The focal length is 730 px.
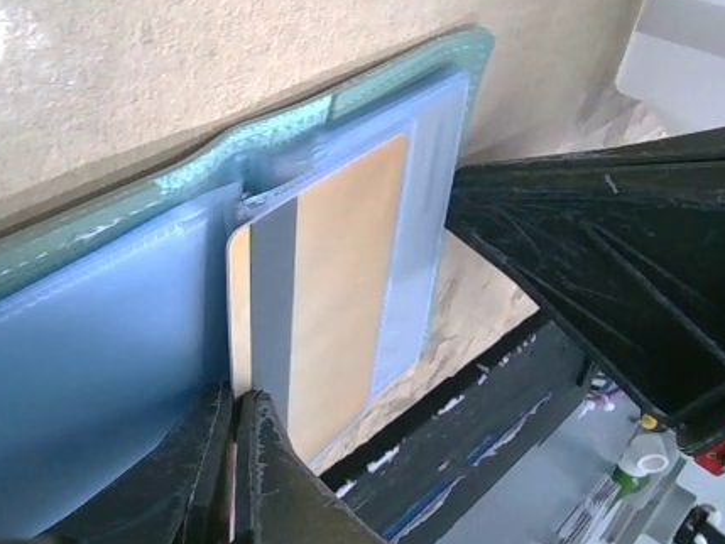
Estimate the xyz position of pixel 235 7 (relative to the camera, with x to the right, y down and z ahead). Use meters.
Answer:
(-0.021, -0.042, 0.116)

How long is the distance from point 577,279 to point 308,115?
8.7 centimetres

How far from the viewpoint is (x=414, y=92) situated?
163 millimetres

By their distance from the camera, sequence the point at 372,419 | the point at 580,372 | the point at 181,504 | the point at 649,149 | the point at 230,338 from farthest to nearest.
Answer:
the point at 580,372 > the point at 372,419 > the point at 649,149 > the point at 230,338 > the point at 181,504

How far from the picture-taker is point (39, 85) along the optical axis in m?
0.094

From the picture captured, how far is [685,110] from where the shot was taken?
0.861 feet

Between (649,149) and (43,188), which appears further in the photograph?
(649,149)

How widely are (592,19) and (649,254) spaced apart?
0.299 feet

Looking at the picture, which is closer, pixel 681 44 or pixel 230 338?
pixel 230 338

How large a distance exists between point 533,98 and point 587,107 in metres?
0.048

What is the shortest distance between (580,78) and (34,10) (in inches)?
7.81

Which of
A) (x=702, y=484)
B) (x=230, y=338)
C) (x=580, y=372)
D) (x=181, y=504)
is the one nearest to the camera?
(x=181, y=504)

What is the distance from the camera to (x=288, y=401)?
16.9 centimetres

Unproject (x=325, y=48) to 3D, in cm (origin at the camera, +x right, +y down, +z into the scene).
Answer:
(-0.7, -4.2, 13.8)

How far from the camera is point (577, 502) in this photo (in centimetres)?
78.3

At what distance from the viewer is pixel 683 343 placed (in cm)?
18.5

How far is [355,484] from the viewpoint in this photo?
0.261 m

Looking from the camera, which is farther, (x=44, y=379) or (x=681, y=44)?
(x=681, y=44)

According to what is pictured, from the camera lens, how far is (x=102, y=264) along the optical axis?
0.365 ft

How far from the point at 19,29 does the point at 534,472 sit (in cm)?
47.8

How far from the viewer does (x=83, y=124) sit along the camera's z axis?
0.336 feet

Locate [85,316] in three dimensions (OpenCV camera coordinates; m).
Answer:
(-0.045, 0.007, 0.113)

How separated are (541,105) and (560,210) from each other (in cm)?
6.4
